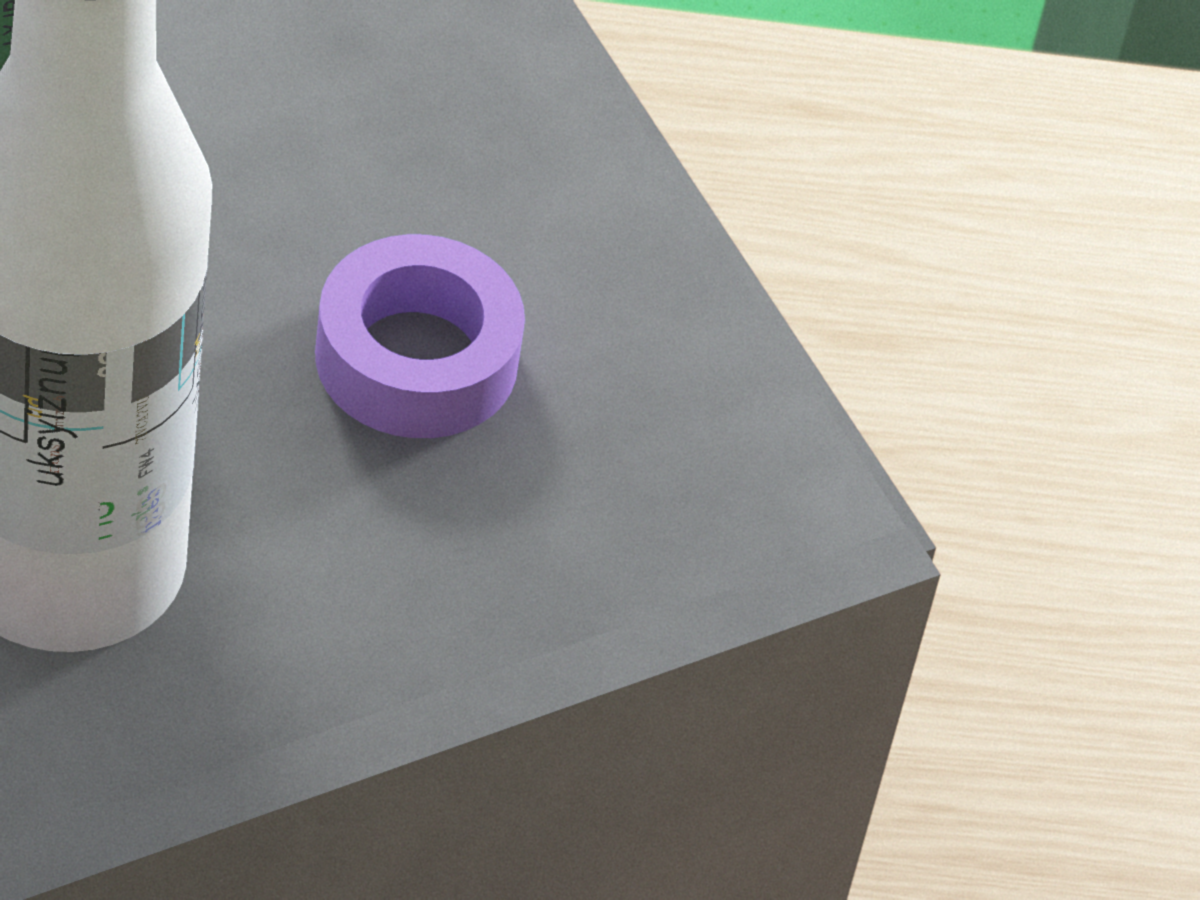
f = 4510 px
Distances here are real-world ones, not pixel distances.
Question: how far is it the point at 771,765 to the point at 857,826
Answer: roughly 2.4 inches

Question: Compute the depth of the point at 514,481 in camera coordinates.
Answer: 45.5 inches from the camera.

Question: How far off is the point at 411,729 from whoever took this picture?
Answer: 43.4 inches from the camera.

Question: What distance separates the point at 418,808 from the camera?
Answer: About 44.0 inches.

Question: The point at 857,826 — depth?
Answer: Roughly 48.8 inches.

Question: How far away does the point at 771,765 sit from the point where this was shot?
Answer: Estimated at 46.8 inches.

Question: So how far away from us is the point at 487,718 in this picture?
Answer: Looks like 43.6 inches.

